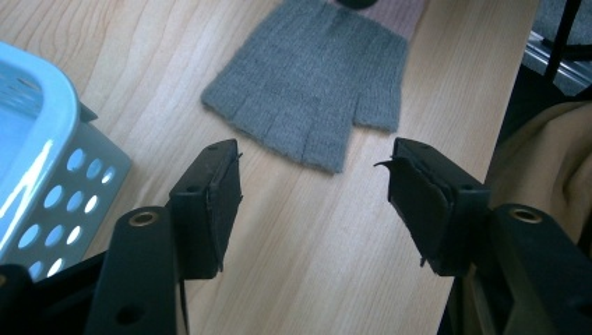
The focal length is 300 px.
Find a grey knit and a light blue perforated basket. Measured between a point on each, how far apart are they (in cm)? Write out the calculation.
Grey knit: at (307, 81), depth ≈ 19.3 cm
Light blue perforated basket: at (64, 212), depth ≈ 12.1 cm
Gap in the image plane ≈ 12.4 cm
Depth gap = 19.3 − 12.1 = 7.2 cm
Distance = √(gap in the image plane² + depth gap²) = √(12.4² + 7.2²) = 14.3 cm
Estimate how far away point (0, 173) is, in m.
0.155
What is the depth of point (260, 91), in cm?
18.7
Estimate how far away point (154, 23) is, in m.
0.189
